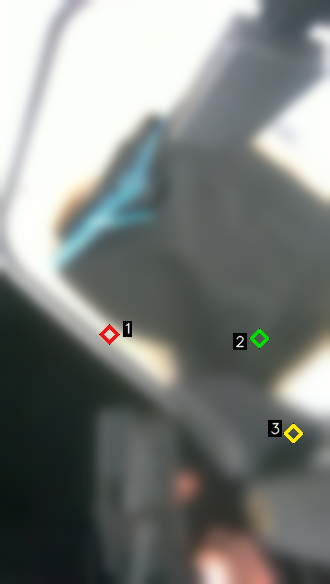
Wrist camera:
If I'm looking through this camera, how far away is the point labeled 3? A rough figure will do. 64 mm
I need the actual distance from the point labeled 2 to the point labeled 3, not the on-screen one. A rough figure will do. 185 mm
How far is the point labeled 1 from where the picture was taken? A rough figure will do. 246 mm
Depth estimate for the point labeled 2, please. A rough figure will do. 242 mm
